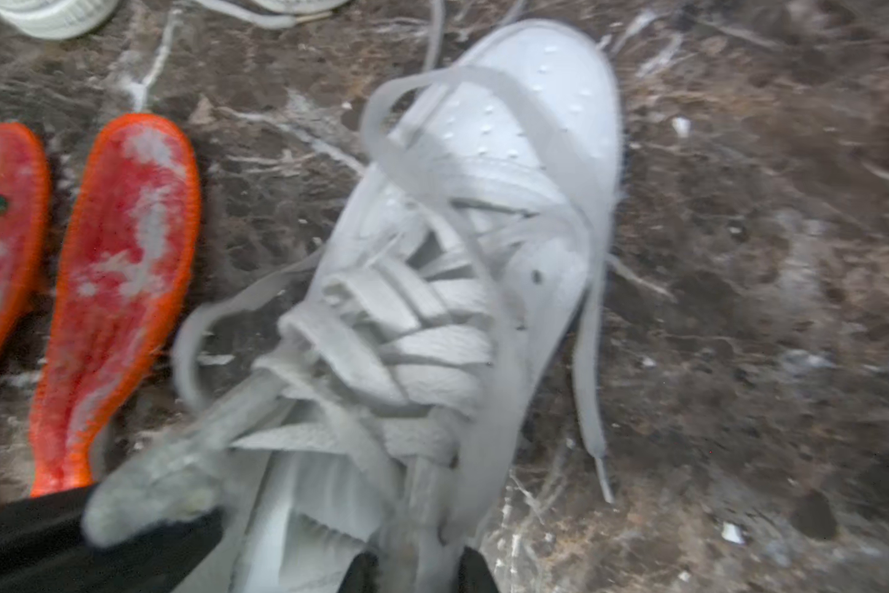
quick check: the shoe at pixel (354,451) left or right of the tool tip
Left, judging by the image.
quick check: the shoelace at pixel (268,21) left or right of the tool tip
Left, judging by the image.
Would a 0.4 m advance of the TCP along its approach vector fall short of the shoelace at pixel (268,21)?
no
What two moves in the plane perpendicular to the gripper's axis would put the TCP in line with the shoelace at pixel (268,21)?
Go 0.074 m to the left and 0.127 m up.
